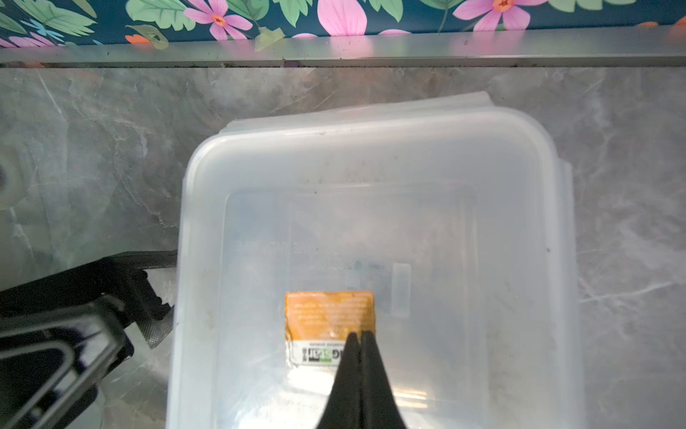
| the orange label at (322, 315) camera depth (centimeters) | 9 |
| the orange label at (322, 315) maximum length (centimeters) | 4 |
